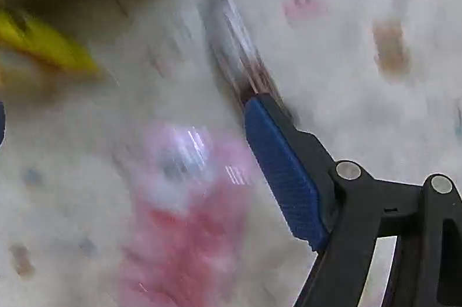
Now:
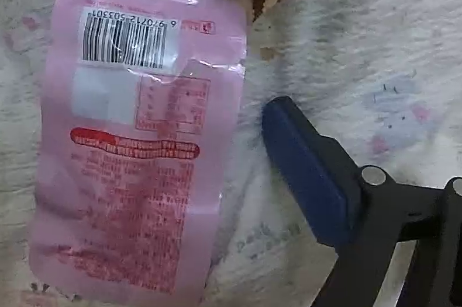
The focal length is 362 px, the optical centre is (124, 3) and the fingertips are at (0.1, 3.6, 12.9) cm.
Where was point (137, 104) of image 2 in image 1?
[190, 198]
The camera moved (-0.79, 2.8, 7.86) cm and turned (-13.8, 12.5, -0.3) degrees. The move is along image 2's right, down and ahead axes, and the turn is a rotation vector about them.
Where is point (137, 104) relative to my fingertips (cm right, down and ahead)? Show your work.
Same point in image 1: (190, 198)
Lens distortion: too large to triangulate
Depth by eye ≈ 9.6 cm
Right of the camera = (x − centre x) × depth ÷ focal length = (137 − 124) × 9.6 ÷ 362 = 0.3 cm
Down from the camera = (y − centre y) × depth ÷ focal length = (104 − 3) × 9.6 ÷ 362 = 2.7 cm
From the fingertips = (right, down, depth) − fingertips = (0.3, 2.7, 9.6) − (0.1, 3.6, 12.9) = (0.2, -0.9, -3.3) cm
Between the fingers? maybe
